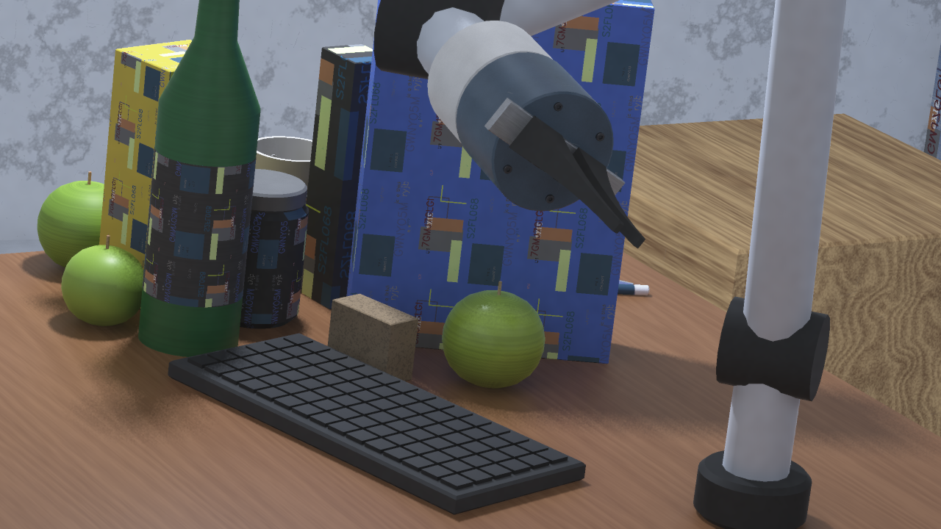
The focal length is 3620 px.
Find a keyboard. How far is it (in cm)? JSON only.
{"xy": [378, 422], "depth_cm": 257.6}
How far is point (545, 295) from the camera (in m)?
2.776
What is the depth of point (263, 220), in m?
2.751
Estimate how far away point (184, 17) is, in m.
5.752
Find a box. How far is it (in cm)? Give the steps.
Location: (374, 334)
Opposite edges: (330, 315), (414, 350)
Size in pixels = sqrt((414 - 330)^2 + (350 - 315)^2) = 91 px
Real size: about 7.0 cm
Depth = focal length * real size / size in pixels = 3620 * 7.0 / 91 = 278.5 cm
